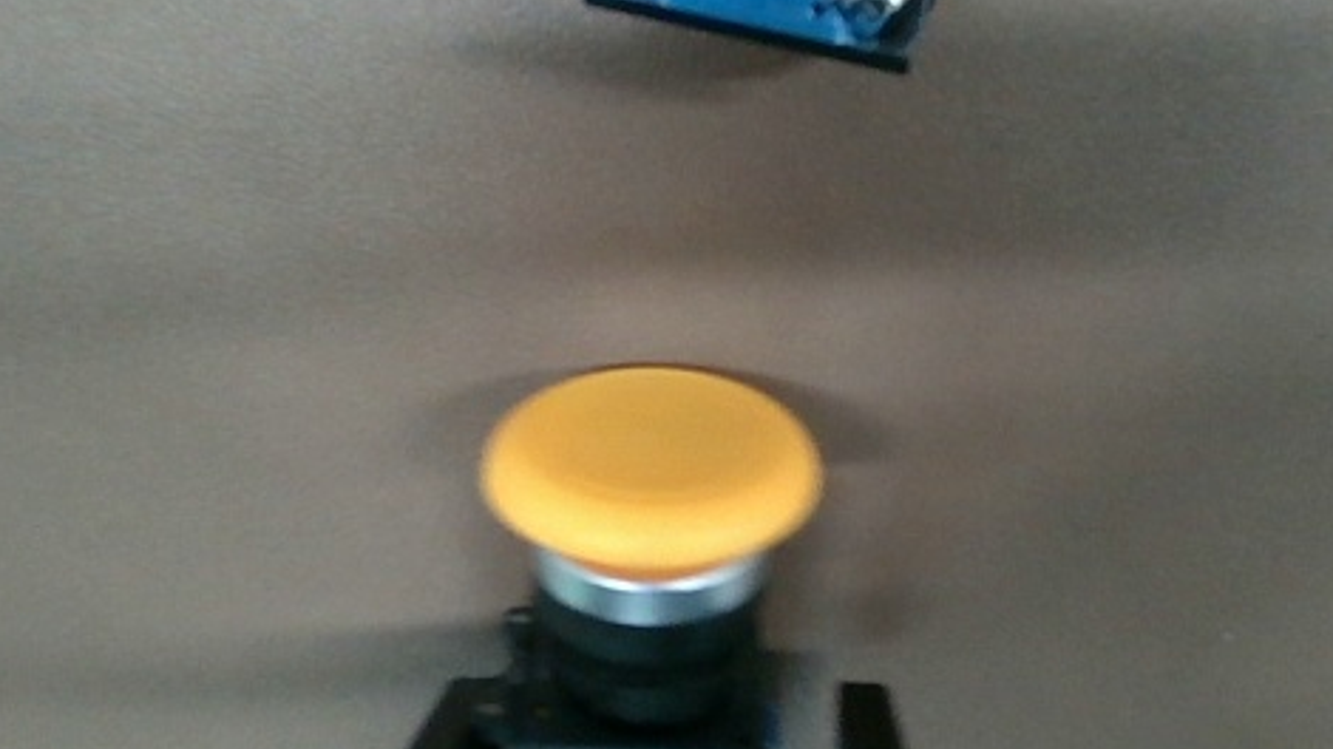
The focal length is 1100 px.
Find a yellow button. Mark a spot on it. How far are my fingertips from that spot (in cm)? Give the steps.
Where the fingertips would meet: pixel (677, 744), depth ≈ 16.4 cm
Yellow button: pixel (659, 475), depth ≈ 11.9 cm
Ahead = object depth − fingertip depth = 11.9 − 16.4 = -4.5 cm
Right of the fingertips ≈ 0.1 cm
Down from the fingertips ≈ -4.6 cm
Straight-line distance = √(ahead² + right² + down²) = √((-4.5)² + 0.1² + (-4.6)²) = 6.4 cm
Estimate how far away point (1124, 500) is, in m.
0.15
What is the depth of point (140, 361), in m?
0.14
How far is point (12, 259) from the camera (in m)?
0.14
